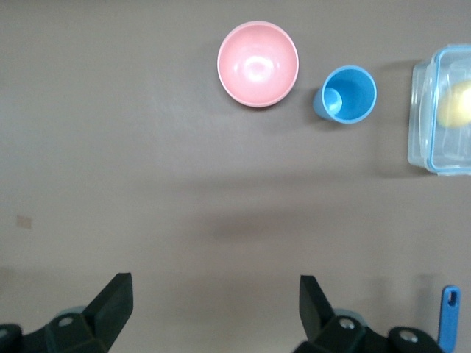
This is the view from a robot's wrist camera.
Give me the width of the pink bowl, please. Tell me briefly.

I'd say 13.7 centimeters.

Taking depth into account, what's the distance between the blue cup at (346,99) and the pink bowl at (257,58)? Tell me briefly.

Estimated: 17.6 centimeters.

